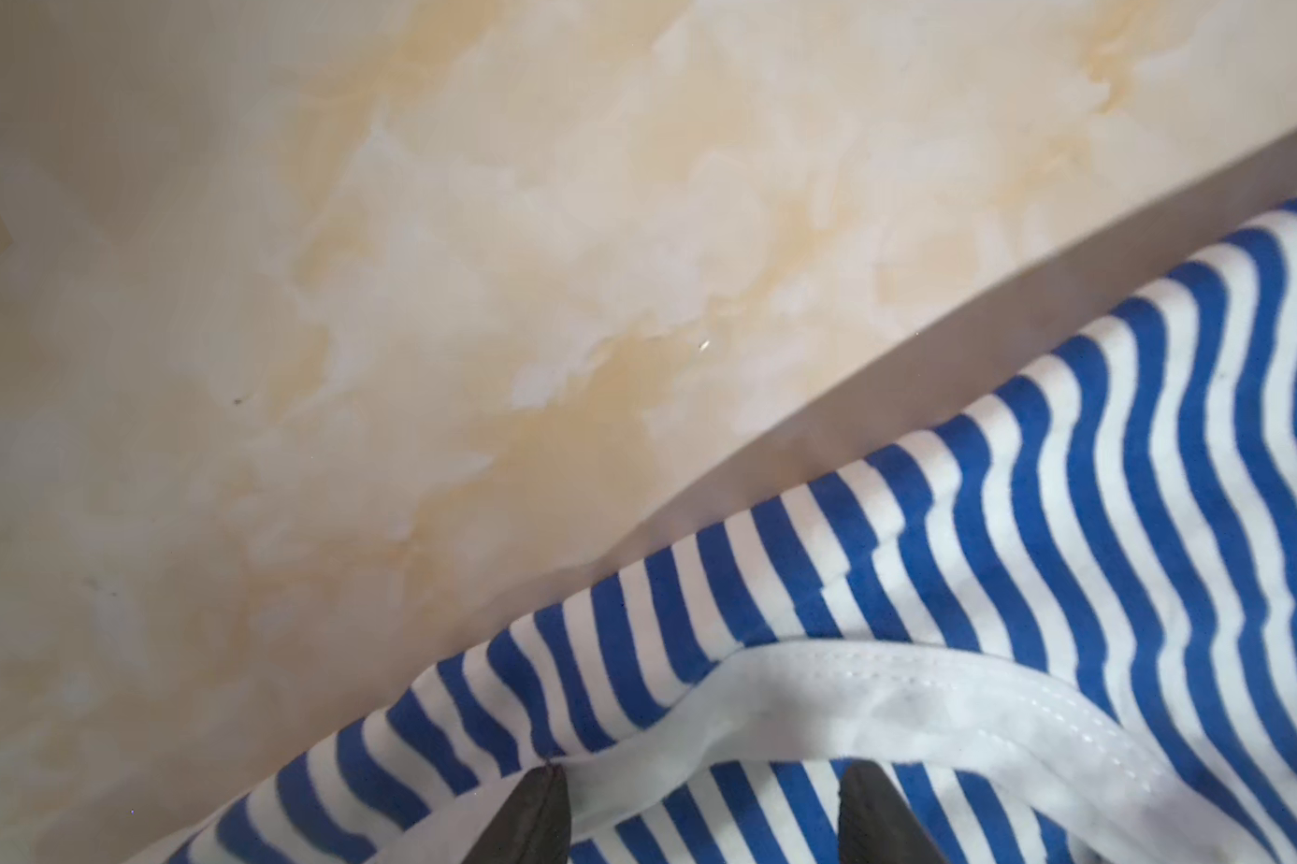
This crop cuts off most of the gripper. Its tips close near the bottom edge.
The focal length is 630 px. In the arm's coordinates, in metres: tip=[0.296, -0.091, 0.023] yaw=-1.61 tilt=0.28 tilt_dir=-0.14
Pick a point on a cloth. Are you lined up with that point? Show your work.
Cloth: pixel (1220, 573)
Spot straight below the gripper: (689, 780)
Gap right in the image ~ 0.086 m
Gap up in the image ~ 0.030 m
Image right, in the arm's axes = (cos(yaw), sin(yaw)) = (cos(-1.61), sin(-1.61)) = (-0.039, -0.999)
Image up, in the arm's axes = (-sin(yaw), cos(yaw)) = (0.999, -0.039)
Move = gap right * image right + gap up * image up = 0.086 * (-0.039, -0.999) + 0.030 * (0.999, -0.039) = (0.027, -0.087) m
New position = tip + move = (0.296, -0.091) + (0.027, -0.087) = (0.323, -0.178) m
Distance to move = sqrt(0.027**2 + (-0.087)**2) = 0.091 m
Lined up (within 0.02 m)? 0.091 >= 0.02, so no
